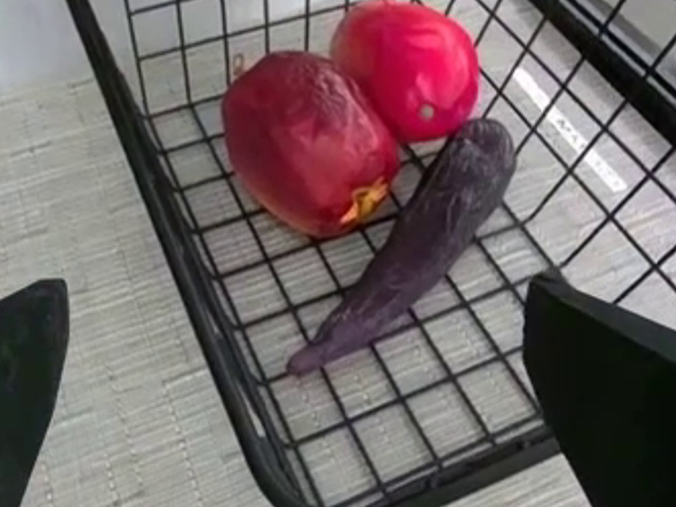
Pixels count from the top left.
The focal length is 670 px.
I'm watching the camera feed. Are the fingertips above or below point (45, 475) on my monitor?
above
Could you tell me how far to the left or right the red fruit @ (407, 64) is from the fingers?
right by 6.4cm
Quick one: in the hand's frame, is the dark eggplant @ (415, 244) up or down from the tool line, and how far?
down by 6.5cm
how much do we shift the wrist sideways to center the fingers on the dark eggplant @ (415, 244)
right by 6.5cm
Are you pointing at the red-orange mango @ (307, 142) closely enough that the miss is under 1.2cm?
no
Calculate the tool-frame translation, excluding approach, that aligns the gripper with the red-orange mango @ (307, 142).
right by 1.6cm; down by 2.1cm
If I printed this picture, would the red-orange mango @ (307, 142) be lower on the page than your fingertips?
no
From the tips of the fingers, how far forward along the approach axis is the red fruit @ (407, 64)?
about 22.0cm
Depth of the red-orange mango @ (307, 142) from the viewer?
about 29.2cm
